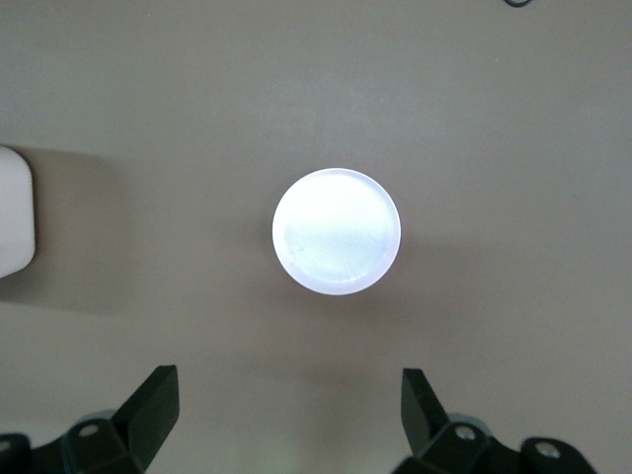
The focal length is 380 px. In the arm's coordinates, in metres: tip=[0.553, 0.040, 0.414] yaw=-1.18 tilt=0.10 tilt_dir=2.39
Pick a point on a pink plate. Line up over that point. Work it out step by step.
Pink plate: pixel (337, 230)
Where the gripper would land: (332, 235)
Gap right in the image ≈ 0.007 m
Gap up in the image ≈ 0.008 m
Image right, in the arm's axes = (cos(yaw), sin(yaw)) = (cos(-1.18), sin(-1.18)) = (0.381, -0.925)
Image up, in the arm's axes = (-sin(yaw), cos(yaw)) = (0.925, 0.381)
Move = gap right × image right + gap up × image up = 0.007 × (0.381, -0.925) + 0.008 × (0.925, 0.381) = (0.010, -0.003) m
Target = tip + move = (0.553, 0.040) + (0.010, -0.003) = (0.563, 0.037) m
Length of the move = √(0.010² + (-0.003)²) = 0.010 m
Lined up before moving (within 0.02 m)? 0.010 < 0.02, so yes
